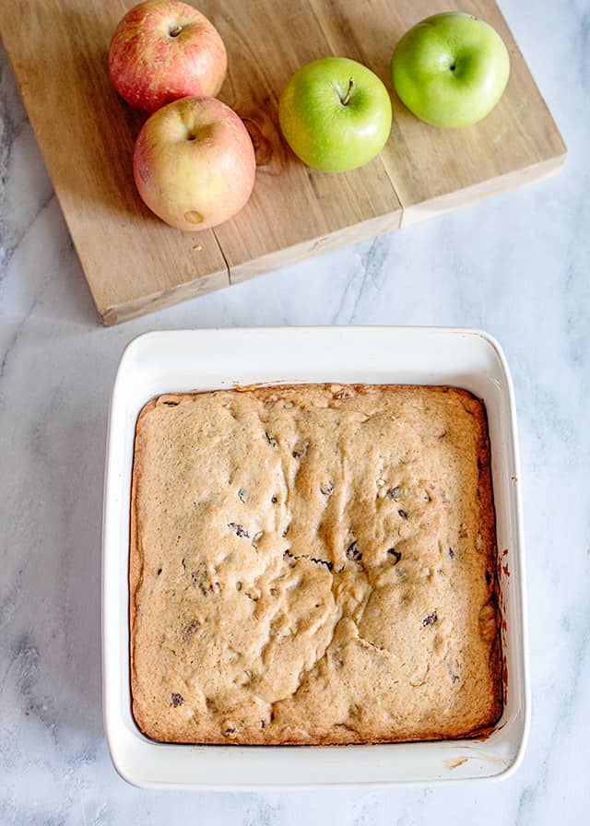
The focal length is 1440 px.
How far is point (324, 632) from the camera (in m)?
0.830
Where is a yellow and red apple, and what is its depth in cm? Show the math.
Pixel: (194, 163)
Edge pixels: (193, 98), (195, 230)
Size in pixels = √((195 − 193)² + (230 − 98)²) = 132 px
Physical size ≈ 8.1 cm
Depth = focal length × physical size / size in pixels = 1440 × 8.1 / 132 = 88.4 cm
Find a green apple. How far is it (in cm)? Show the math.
Pixel: (451, 69)
Edge pixels: (395, 88), (507, 50)
Size in pixels = √((507 − 395)² + (88 − 50)²) = 118 px
Physical size ≈ 7.5 cm
Depth = focal length × physical size / size in pixels = 1440 × 7.5 / 118 = 91.5 cm
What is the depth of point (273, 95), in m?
0.951
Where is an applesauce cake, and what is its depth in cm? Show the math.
Pixel: (314, 567)
Edge pixels: (129, 570), (494, 567)
Size in pixels = √((494 − 129)² + (570 − 567)²) = 365 px
Physical size ≈ 21.3 cm
Depth = focal length × physical size / size in pixels = 1440 × 21.3 / 365 = 84.0 cm
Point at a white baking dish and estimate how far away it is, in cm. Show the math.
Pixel: (309, 364)
Edge pixels: (301, 784), (320, 327)
Size in pixels = √((320 − 301)² + (784 − 327)²) = 457 px
Physical size ≈ 26.8 cm
Depth = focal length × physical size / size in pixels = 1440 × 26.8 / 457 = 84.4 cm
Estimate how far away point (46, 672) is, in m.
0.913
